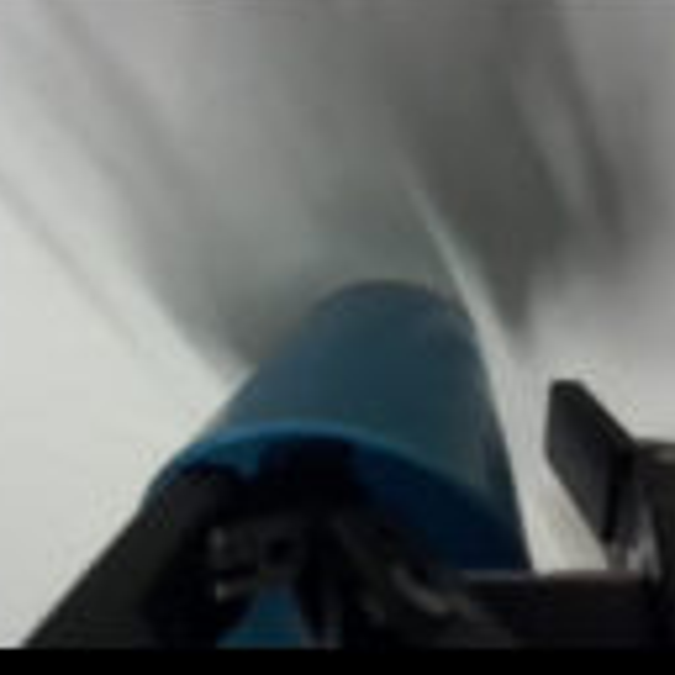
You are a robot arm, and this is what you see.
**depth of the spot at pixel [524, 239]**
6.5 in

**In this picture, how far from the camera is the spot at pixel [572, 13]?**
5.2 in

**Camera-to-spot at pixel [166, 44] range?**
5.6 in

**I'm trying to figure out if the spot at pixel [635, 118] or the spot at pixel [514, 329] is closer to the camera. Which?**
The spot at pixel [635, 118]

